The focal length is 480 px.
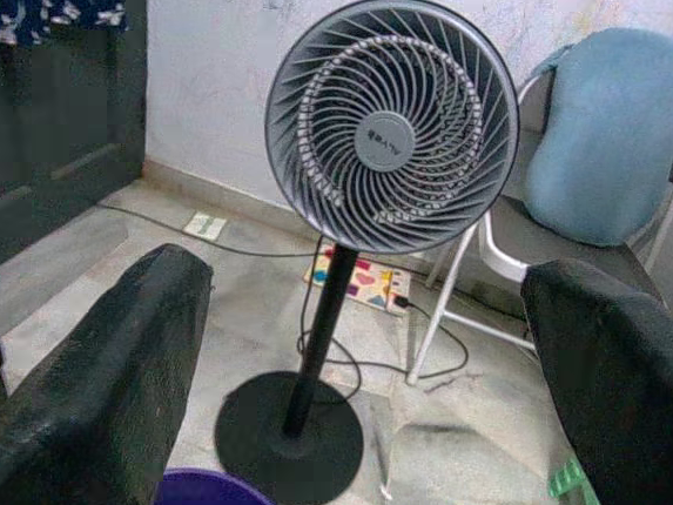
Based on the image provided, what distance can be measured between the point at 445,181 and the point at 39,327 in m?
0.896

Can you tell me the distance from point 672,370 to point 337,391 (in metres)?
1.000

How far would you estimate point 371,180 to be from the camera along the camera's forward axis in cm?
51.7

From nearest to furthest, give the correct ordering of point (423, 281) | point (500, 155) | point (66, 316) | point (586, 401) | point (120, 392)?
point (120, 392) < point (586, 401) < point (500, 155) < point (66, 316) < point (423, 281)

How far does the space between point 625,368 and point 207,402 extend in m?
0.967

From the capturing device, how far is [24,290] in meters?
1.033

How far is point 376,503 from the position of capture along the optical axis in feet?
2.849

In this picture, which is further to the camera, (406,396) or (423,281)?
(423,281)

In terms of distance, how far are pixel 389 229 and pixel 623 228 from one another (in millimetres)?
747

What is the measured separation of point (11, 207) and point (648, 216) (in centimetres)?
138.7

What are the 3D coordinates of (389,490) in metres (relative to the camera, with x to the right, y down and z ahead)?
(0.098, 0.444, 0.893)

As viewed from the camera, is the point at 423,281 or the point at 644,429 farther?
the point at 423,281

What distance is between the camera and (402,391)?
1.078 meters

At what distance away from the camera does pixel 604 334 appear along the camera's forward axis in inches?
2.90

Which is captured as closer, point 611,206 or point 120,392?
point 120,392

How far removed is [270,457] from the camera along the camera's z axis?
0.870 meters

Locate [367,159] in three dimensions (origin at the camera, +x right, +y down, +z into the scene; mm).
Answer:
(32, -98, 504)

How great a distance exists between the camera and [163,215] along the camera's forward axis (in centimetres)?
136.1

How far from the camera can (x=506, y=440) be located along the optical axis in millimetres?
1040

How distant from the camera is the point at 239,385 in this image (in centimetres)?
98.6

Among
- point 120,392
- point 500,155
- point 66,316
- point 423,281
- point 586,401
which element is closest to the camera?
point 120,392

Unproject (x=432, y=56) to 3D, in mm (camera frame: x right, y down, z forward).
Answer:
(94, -191, 467)

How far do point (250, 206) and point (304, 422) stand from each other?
725mm
